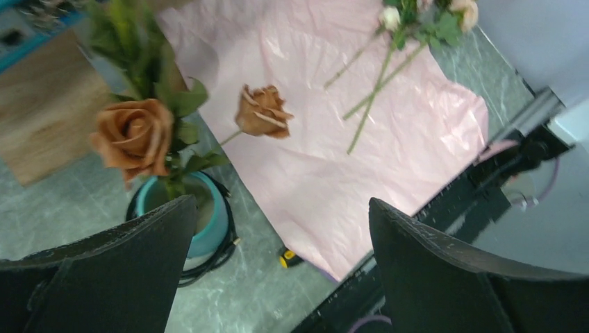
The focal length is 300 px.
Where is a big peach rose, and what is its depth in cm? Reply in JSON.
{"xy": [131, 138], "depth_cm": 16.4}
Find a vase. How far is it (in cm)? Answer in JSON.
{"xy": [211, 221], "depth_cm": 27.4}
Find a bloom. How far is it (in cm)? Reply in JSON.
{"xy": [389, 17], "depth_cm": 62.8}
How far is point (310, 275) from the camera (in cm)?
49.8
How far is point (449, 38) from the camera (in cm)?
68.8
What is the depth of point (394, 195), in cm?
55.9
